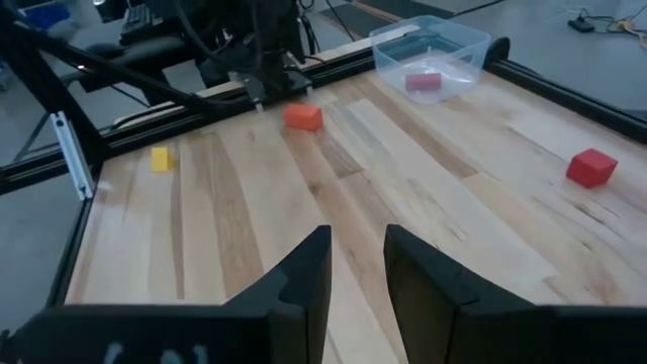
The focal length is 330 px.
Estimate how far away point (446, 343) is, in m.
0.063
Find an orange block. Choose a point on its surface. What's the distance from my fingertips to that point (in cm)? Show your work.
Where the fingertips would meet: at (360, 240), depth ≈ 10.9 cm
Orange block: at (301, 117), depth ≈ 55.5 cm
Ahead = object depth − fingertip depth = 55.5 − 10.9 = 44.6 cm
Right of the fingertips ≈ -5.5 cm
Down from the fingertips ≈ -13.0 cm
Total distance = √(ahead² + right² + down²) = √(44.6² + (-5.5)² + (-13.0)²) = 46.8 cm
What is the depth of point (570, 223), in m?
0.341
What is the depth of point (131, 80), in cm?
56.1
